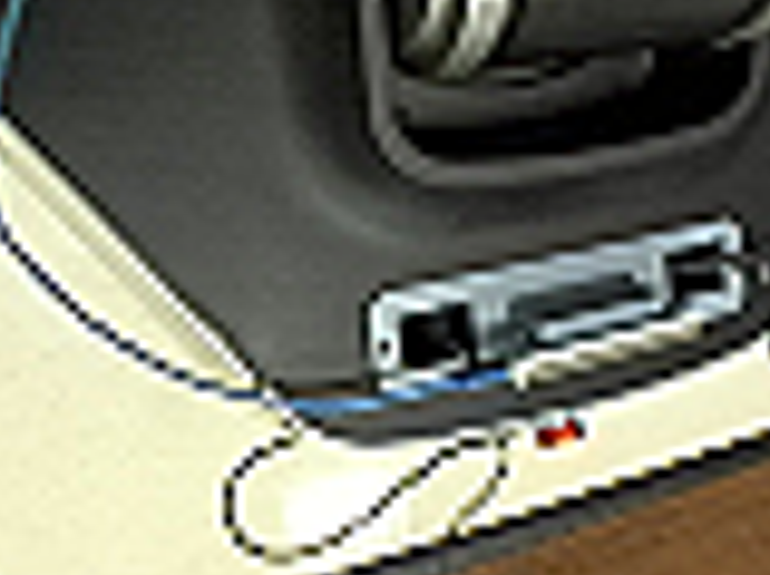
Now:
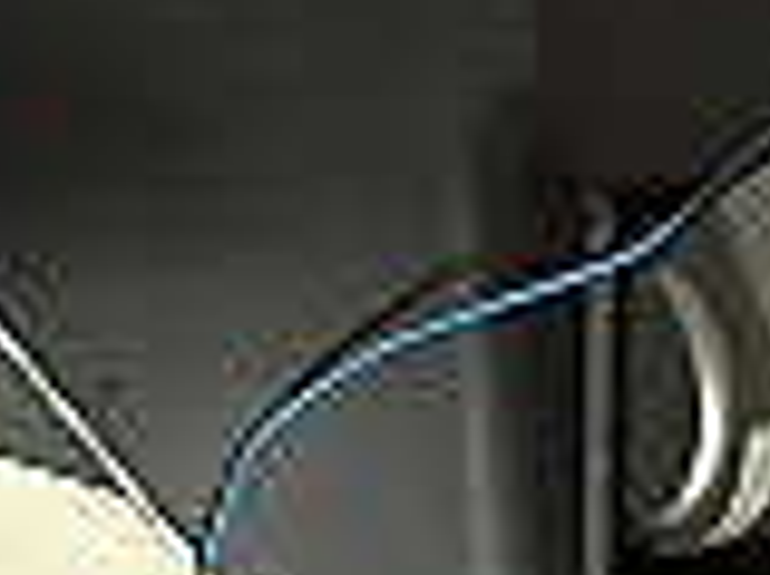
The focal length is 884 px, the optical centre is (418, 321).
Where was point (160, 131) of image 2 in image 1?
out of view
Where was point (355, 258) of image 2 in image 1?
out of view
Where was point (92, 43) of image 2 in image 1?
out of view
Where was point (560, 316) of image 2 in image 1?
out of view
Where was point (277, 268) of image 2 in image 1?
out of view
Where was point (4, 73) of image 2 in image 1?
out of view
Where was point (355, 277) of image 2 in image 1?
out of view
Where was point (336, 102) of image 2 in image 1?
out of view
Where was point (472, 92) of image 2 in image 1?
out of view
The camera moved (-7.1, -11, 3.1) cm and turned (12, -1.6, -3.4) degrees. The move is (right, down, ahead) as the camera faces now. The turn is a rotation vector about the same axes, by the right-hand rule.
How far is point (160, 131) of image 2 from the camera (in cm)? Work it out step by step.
In image 1: out of view, so can't triangulate
Estimated depth: about 31.3 cm
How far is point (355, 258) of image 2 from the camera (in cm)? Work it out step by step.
In image 1: out of view, so can't triangulate
Estimated depth: about 33.1 cm
